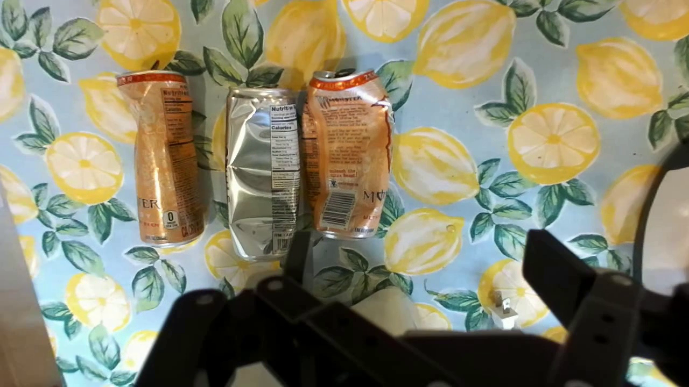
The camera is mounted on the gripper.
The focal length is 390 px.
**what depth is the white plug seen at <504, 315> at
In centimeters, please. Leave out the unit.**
39.1

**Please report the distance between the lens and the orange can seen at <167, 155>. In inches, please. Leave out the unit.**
13.4

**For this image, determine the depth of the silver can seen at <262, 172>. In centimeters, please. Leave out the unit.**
34.6

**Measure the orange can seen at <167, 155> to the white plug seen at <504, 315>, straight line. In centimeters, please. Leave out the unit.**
34.9

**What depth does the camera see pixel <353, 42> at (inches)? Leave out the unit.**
13.9

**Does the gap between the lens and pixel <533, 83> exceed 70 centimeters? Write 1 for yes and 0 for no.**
0

